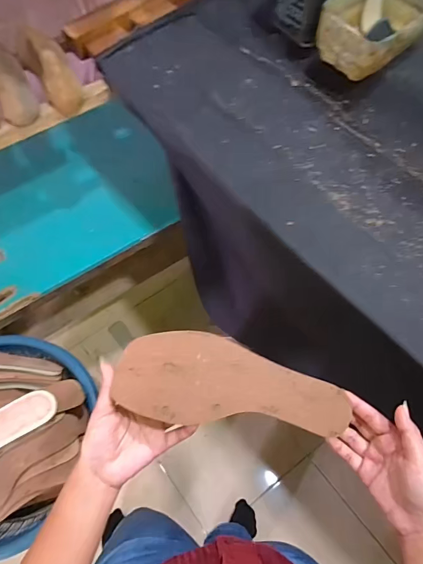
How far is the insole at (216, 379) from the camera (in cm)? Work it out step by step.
Edge pixels: (111, 383), (348, 401)
Physical size ≈ 23.1 cm
Size in the image = √((348 − 111)² + (401 − 383)²) = 238 px
Focal length ≈ 370 px
Depth = focal length × physical size ÷ size in the image = 370 × 23.1 ÷ 238 = 35.9 cm
